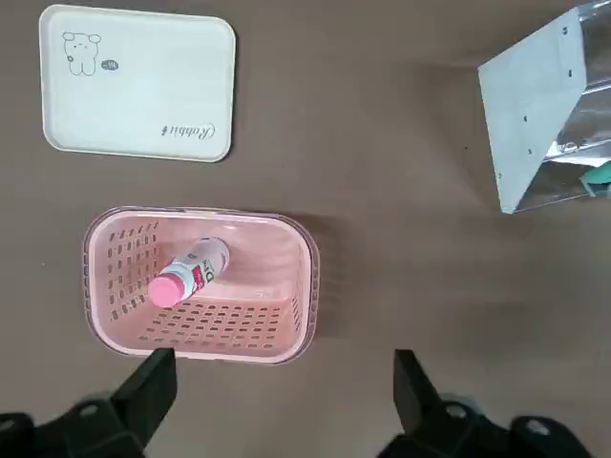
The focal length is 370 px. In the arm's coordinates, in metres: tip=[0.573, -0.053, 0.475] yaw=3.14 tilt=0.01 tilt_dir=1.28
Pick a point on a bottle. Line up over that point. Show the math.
Bottle: at (194, 269)
Going straight down, the gripper lands at: (305, 241)
Error right in the image ≈ -0.145 m
Error up in the image ≈ -0.038 m
Image right, in the arm's axes = (cos(yaw), sin(yaw)) = (cos(3.14), sin(3.14)) = (-1.000, 0.002)
Image up, in the arm's axes = (-sin(yaw), cos(yaw)) = (-0.002, -1.000)
Move = error right × image right + error up × image up = -0.145 × (-1.000, 0.002) + (-0.038) × (-0.002, -1.000) = (0.145, 0.038) m
Target = tip + move = (0.573, -0.053) + (0.145, 0.038) = (0.718, -0.015) m
Distance to move = √(0.145² + 0.038²) = 0.150 m
Lined up already (within 0.02 m)? 0.150 ≥ 0.02, so no
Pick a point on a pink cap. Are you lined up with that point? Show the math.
Pink cap: at (166, 288)
Going straight down, the gripper lands at: (305, 241)
Error right in the image ≈ -0.163 m
Error up in the image ≈ -0.050 m
Image right, in the arm's axes = (cos(yaw), sin(yaw)) = (cos(3.14), sin(3.14)) = (-1.000, 0.002)
Image up, in the arm's axes = (-sin(yaw), cos(yaw)) = (-0.002, -1.000)
Move = error right × image right + error up × image up = -0.163 × (-1.000, 0.002) + (-0.050) × (-0.002, -1.000) = (0.163, 0.050) m
Target = tip + move = (0.573, -0.053) + (0.163, 0.050) = (0.736, -0.003) m
Distance to move = √(0.163² + 0.050²) = 0.170 m
Lined up (within 0.02 m)? 0.170 ≥ 0.02, so no
